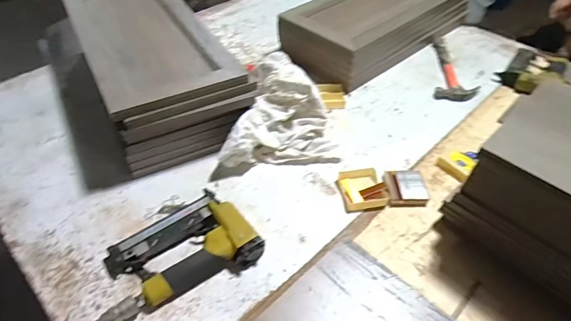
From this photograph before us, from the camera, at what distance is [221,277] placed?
0.550 metres

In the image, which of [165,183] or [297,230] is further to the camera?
[165,183]

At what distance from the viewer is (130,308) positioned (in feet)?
1.616

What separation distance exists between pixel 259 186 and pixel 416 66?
0.528 meters

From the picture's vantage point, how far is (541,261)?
0.512m

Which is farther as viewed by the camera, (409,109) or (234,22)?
(234,22)

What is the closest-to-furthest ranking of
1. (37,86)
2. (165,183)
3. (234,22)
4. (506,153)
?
(506,153) < (165,183) < (37,86) < (234,22)

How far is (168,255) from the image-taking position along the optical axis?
570 mm

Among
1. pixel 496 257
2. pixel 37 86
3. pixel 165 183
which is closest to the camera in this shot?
pixel 496 257

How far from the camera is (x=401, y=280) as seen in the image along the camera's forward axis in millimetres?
555

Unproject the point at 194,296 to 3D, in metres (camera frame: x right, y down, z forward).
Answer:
(-0.127, 0.188, 0.532)

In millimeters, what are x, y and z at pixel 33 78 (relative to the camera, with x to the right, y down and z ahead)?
(-568, -186, 863)

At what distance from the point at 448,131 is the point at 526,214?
32.1cm

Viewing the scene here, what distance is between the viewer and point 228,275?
55.2cm

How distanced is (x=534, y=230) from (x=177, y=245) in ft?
1.627

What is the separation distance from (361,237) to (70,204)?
48.0 cm

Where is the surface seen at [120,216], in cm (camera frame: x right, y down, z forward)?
(-26.7, 9.0, 61.9)

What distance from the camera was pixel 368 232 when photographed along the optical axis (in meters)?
0.611

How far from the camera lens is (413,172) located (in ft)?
2.247

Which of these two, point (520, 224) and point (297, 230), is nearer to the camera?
point (520, 224)

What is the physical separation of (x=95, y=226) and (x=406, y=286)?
48.3 cm

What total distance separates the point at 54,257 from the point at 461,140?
2.420 ft

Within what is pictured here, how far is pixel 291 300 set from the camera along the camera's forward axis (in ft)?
1.696
